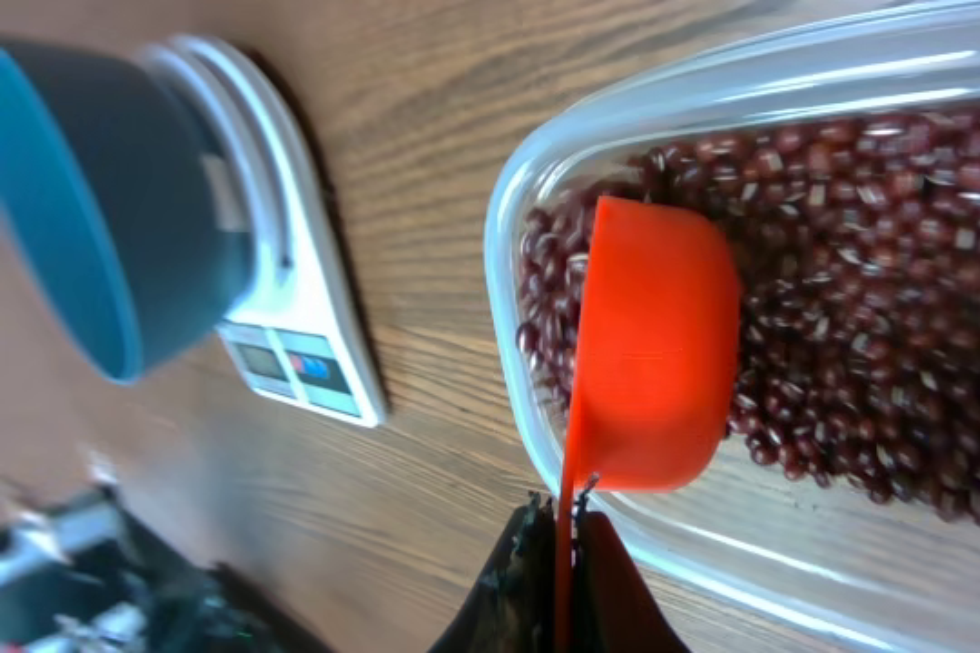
forward gap from the jaw tips along the tool axis to the white scale at pixel column 287, row 332: 24 centimetres
axial distance tip to the blue bowl at pixel column 138, row 265: 16 centimetres
camera-to-scoop at pixel column 656, row 370 distance: 10 centimetres
side offset from the jaws to the blue bowl at pixel column 138, row 265: Left: 18 centimetres
the white scale at pixel column 287, row 332 left-right relation to gripper: Left
